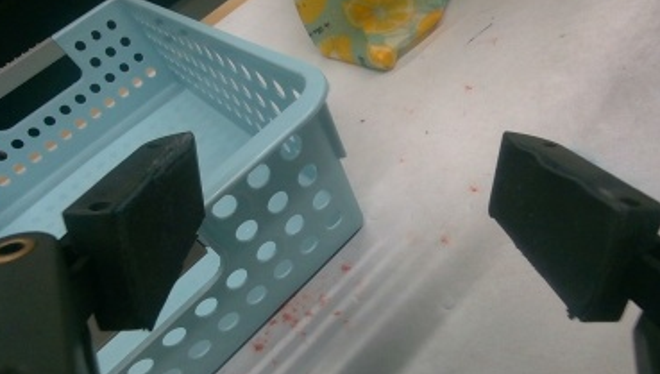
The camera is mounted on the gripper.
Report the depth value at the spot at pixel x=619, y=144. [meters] Approximately 0.164 m
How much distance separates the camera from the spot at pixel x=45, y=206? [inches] Approximately 11.9 in
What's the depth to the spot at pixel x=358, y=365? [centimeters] Approximately 14.4 cm
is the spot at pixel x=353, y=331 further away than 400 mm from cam No
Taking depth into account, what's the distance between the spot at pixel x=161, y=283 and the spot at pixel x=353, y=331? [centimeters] Approximately 9.3 cm
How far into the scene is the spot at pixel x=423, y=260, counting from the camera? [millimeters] Approximately 162 mm
